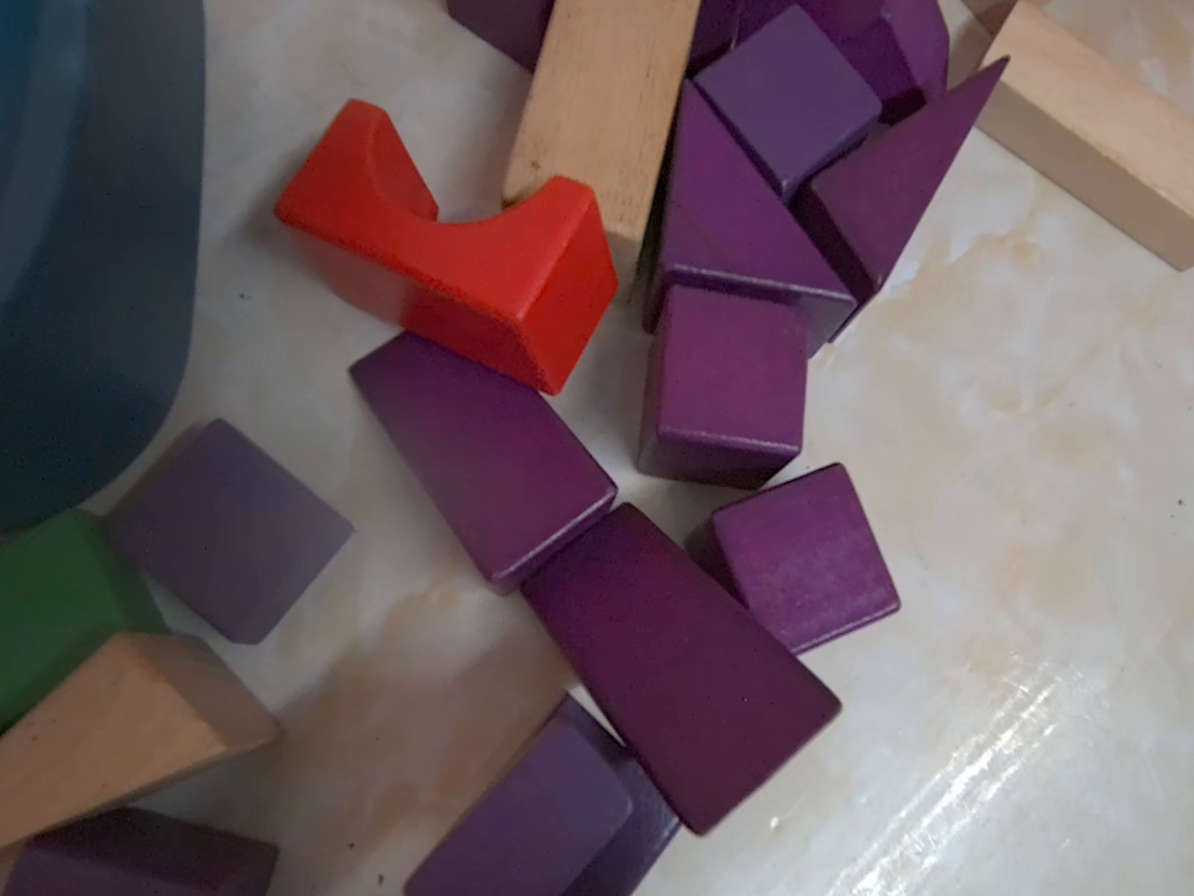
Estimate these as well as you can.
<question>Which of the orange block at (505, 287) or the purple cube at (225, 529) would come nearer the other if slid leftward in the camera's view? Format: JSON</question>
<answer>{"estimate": "the orange block"}</answer>
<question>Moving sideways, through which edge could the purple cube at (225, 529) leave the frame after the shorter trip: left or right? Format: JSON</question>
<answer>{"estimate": "left"}</answer>
